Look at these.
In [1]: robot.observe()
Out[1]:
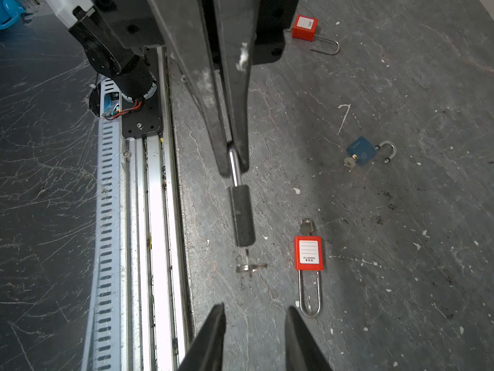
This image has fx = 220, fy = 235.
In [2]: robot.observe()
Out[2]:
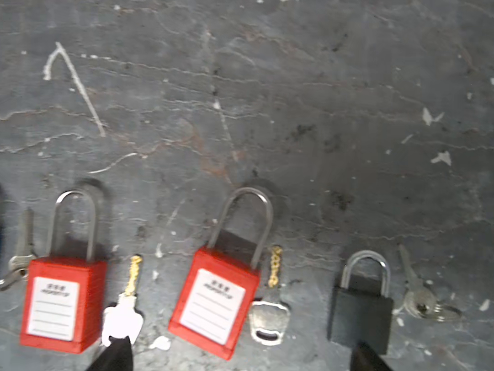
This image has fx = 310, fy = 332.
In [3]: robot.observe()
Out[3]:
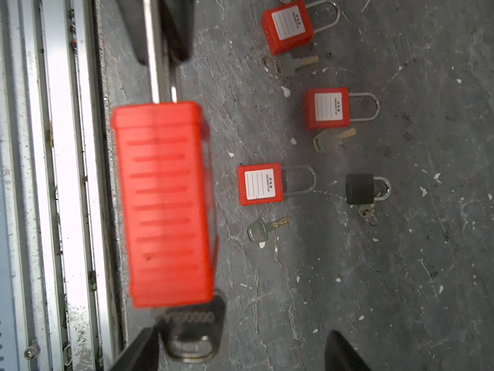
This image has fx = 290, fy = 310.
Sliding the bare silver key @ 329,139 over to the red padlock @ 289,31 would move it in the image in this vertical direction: up.
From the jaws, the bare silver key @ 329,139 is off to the right as seen in the photo.
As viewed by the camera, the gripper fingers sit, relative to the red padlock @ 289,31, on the left.
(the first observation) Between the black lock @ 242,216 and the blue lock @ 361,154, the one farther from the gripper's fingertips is the blue lock.
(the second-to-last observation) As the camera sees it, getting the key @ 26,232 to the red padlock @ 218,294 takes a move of 12.7 cm right, 2.6 cm down and 3.4 cm back.
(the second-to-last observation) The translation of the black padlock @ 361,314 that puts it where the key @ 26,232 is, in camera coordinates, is 20.6 cm left, 3.7 cm up and 3.2 cm forward.
